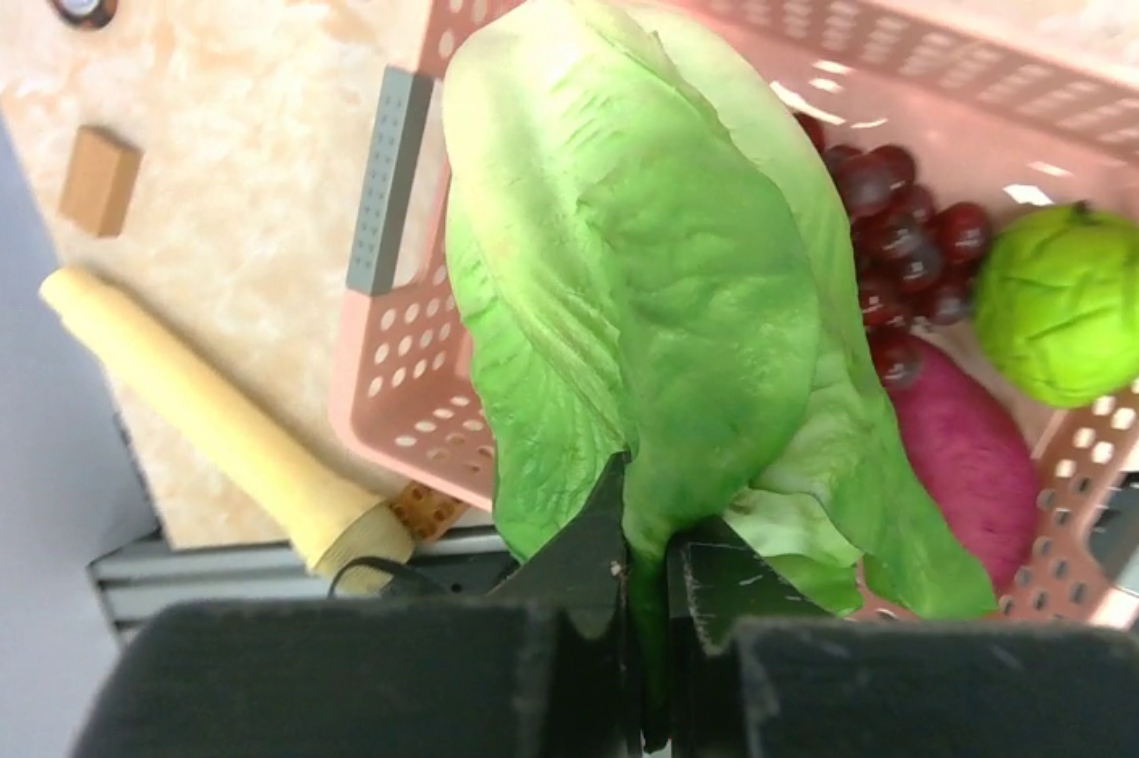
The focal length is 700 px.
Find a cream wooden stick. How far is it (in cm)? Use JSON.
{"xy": [204, 412], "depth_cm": 35.6}
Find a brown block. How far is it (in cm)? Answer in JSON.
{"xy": [99, 181], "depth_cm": 34.9}
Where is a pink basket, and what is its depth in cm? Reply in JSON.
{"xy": [383, 423], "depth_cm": 28.6}
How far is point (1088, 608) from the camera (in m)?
0.238
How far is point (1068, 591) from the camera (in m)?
0.248
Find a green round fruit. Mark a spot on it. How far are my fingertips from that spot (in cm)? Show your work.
Where the fingertips would meet: at (655, 478), depth ≈ 14.9 cm
Green round fruit: at (1078, 297), depth ≈ 22.4 cm
Ahead = object depth - fingertip depth = 22.4 - 14.9 = 7.5 cm
Right of the fingertips ≈ 13.7 cm
Down from the fingertips ≈ -4.8 cm
Total distance = √(ahead² + right² + down²) = √(7.5² + 13.7² + (-4.8)²) = 16.3 cm
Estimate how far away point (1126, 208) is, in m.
0.268
